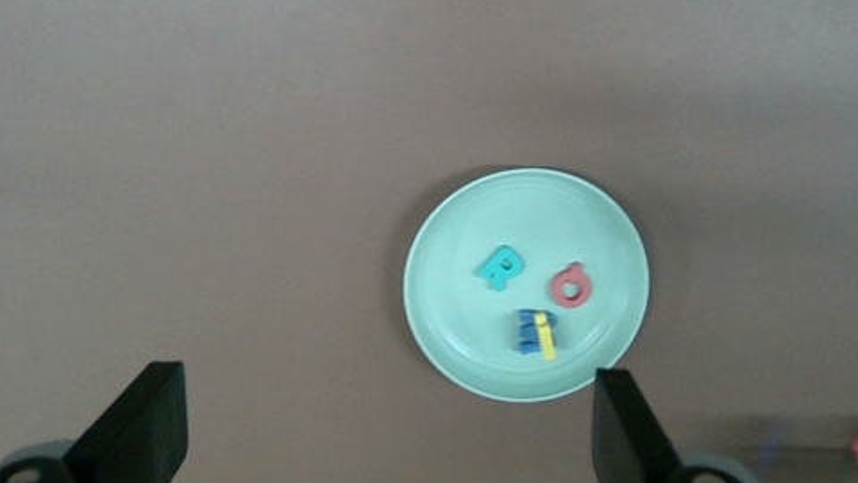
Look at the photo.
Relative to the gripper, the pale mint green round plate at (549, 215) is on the right.
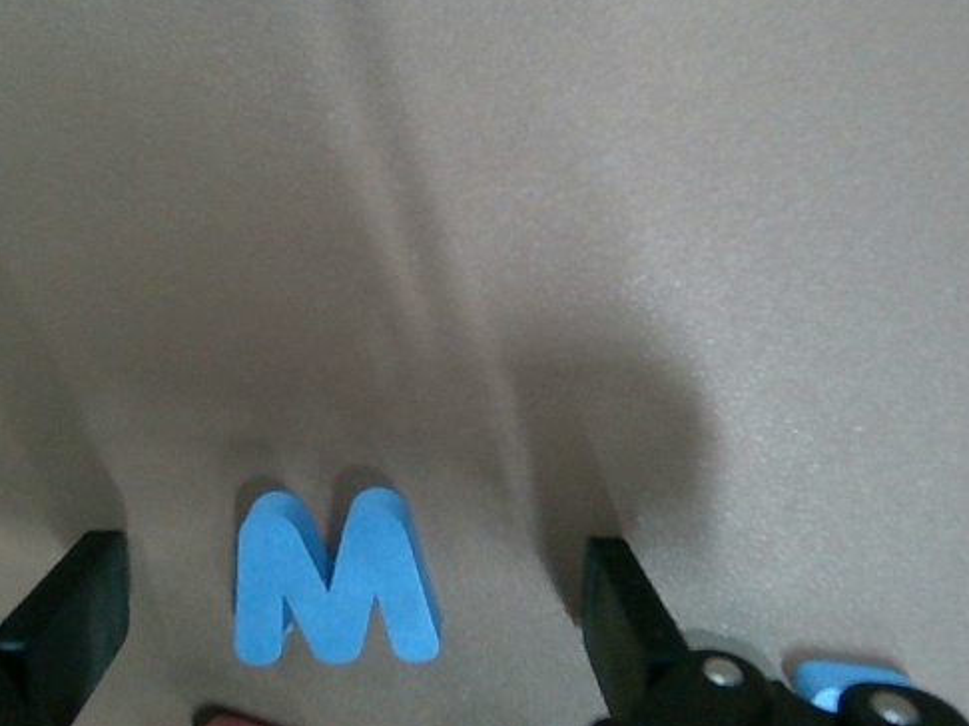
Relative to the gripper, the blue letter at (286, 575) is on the left.
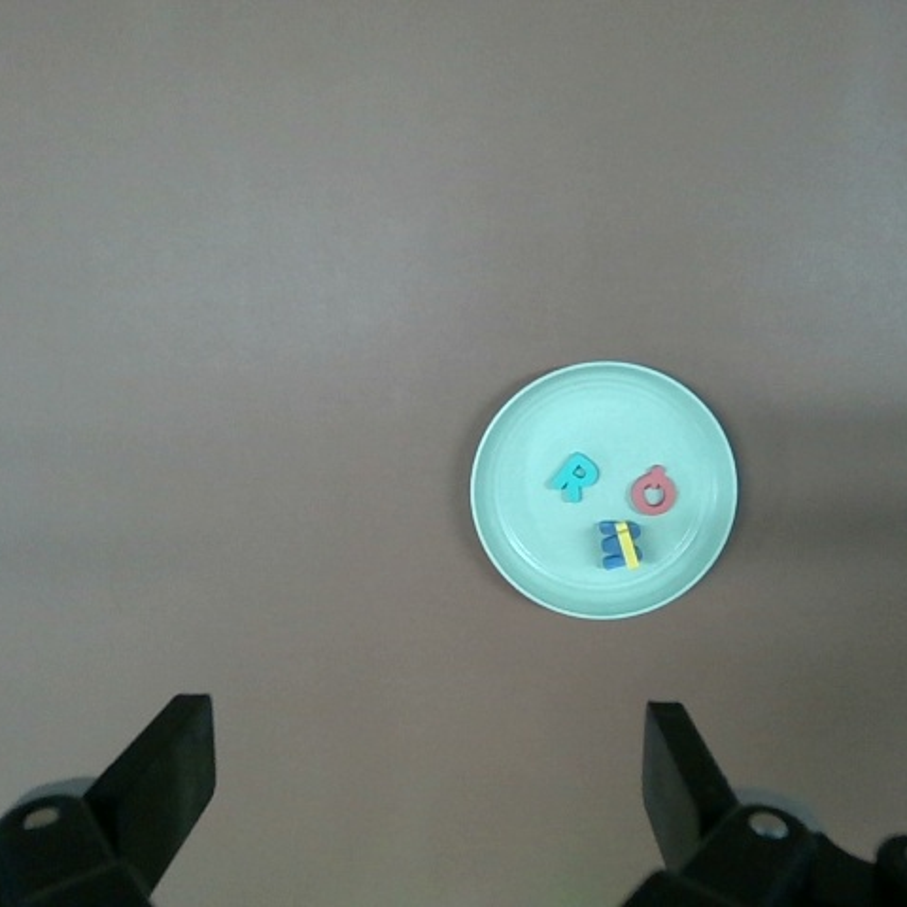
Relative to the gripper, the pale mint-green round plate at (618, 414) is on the right.
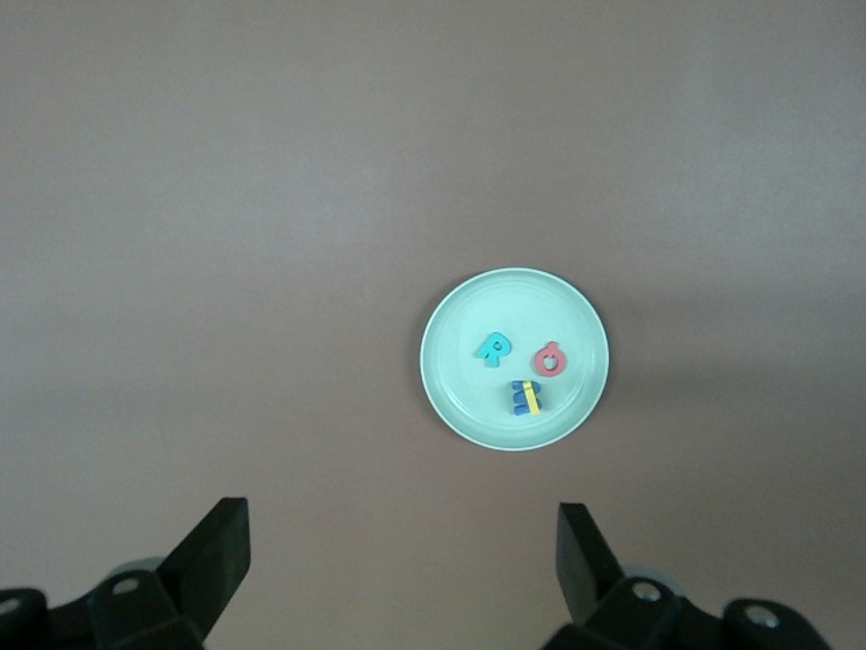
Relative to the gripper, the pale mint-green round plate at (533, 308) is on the right.
